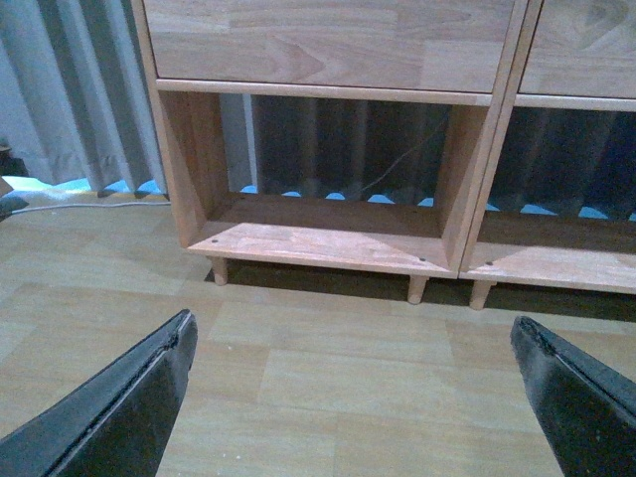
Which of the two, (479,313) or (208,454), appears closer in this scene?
(208,454)

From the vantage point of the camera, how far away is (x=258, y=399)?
2.318 feet

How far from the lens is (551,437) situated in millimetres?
88

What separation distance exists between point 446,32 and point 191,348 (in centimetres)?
64.4

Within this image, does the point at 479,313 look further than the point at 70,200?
No

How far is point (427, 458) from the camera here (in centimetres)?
62.3

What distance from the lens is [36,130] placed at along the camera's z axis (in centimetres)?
129.0

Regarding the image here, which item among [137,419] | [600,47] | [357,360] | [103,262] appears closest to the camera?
[137,419]

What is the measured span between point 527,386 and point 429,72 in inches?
24.66

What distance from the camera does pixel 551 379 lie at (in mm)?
87

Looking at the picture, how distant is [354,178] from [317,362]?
577 mm

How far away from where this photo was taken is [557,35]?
583 mm

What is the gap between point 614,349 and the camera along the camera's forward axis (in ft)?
2.680

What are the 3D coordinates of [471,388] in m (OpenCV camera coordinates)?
(0.286, 0.267, 0.732)

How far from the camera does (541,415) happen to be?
0.297 feet

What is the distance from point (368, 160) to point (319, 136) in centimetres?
15.5

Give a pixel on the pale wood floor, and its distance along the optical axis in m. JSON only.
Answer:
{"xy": [328, 368], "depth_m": 0.767}

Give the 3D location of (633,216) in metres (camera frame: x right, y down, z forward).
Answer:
(0.839, -0.074, 1.043)
